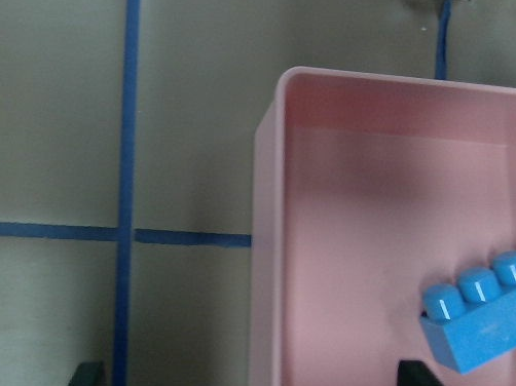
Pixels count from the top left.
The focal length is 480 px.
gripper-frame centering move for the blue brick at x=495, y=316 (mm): right 187 / down 51
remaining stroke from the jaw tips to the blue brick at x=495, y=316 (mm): 179
